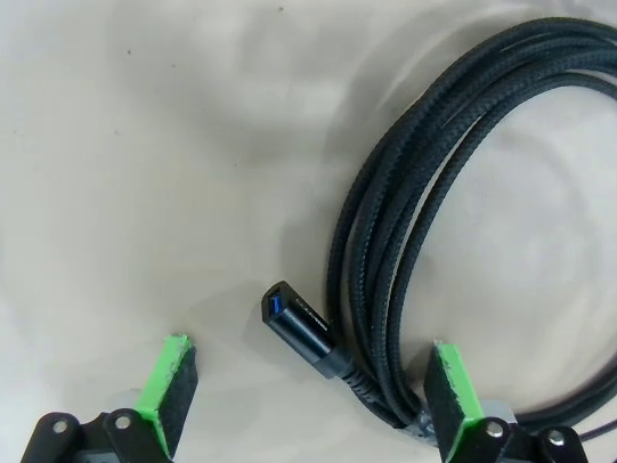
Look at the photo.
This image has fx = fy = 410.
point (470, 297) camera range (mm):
134
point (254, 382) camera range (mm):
144
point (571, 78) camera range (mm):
107
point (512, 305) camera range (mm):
136
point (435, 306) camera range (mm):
135
